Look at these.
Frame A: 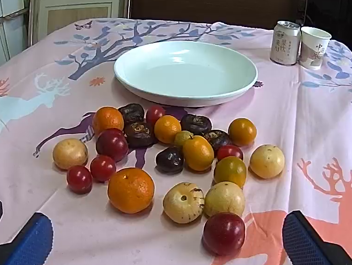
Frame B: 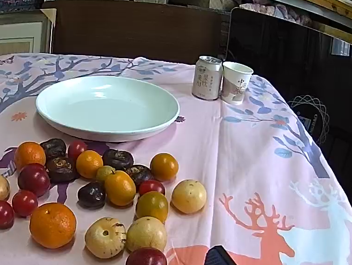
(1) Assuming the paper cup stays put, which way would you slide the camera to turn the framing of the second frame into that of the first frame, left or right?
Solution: Left
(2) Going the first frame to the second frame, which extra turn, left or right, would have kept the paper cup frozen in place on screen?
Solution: Left
